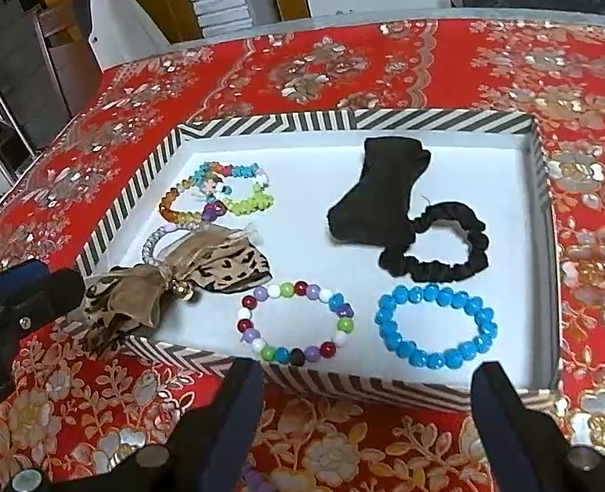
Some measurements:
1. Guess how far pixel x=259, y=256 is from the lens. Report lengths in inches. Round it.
About 12 inches
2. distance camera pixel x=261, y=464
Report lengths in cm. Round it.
About 22 centimeters
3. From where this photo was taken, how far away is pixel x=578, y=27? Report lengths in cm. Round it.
About 45 centimeters
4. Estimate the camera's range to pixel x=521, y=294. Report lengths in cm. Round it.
About 24 centimeters
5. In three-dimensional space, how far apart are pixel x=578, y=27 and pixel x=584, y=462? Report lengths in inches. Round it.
About 23 inches
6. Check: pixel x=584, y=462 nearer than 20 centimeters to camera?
Yep
